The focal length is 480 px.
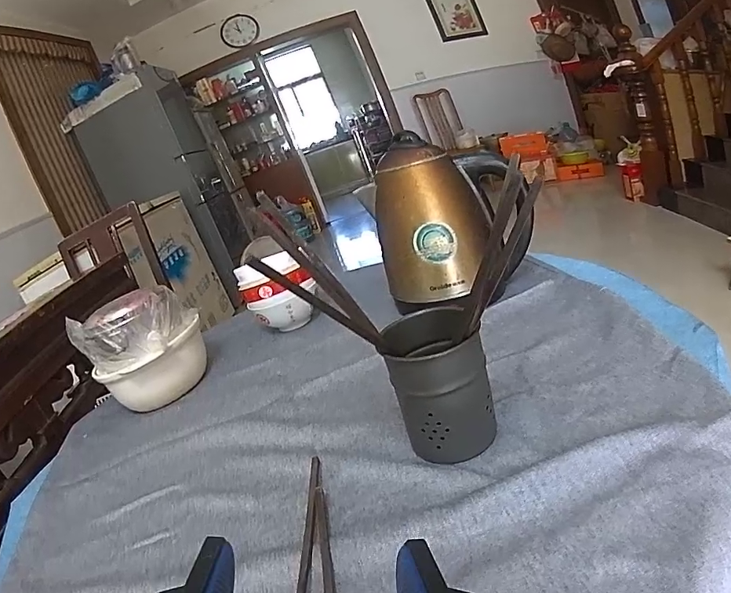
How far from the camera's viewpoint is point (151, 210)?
2202 mm

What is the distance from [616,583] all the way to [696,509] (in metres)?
0.08

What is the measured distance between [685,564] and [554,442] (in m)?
0.15

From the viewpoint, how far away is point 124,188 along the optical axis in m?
2.84

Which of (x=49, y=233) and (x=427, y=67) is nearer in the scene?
(x=49, y=233)

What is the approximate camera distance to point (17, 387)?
608 millimetres

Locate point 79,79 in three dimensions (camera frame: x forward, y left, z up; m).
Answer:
(3.030, 2.080, 1.862)

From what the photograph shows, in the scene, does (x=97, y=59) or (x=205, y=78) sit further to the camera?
(x=205, y=78)

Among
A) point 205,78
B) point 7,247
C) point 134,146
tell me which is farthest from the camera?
point 205,78

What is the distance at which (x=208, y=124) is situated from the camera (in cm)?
381.2

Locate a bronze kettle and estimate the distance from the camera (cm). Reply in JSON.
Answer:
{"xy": [427, 236], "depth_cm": 57.5}

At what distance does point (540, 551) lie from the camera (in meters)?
0.25

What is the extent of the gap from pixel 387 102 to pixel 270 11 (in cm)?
145.6

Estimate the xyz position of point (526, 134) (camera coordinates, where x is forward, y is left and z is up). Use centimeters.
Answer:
(408.0, -146.1, 154.2)

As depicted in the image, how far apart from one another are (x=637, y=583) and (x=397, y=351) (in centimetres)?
23.2

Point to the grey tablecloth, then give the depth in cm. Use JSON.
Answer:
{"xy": [576, 536], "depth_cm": 25.5}

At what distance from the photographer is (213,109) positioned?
4.39 metres

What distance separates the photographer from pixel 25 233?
2.02 m

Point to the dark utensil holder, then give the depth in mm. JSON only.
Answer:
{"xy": [448, 398], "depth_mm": 337}

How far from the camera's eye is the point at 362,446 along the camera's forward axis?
1.344 feet
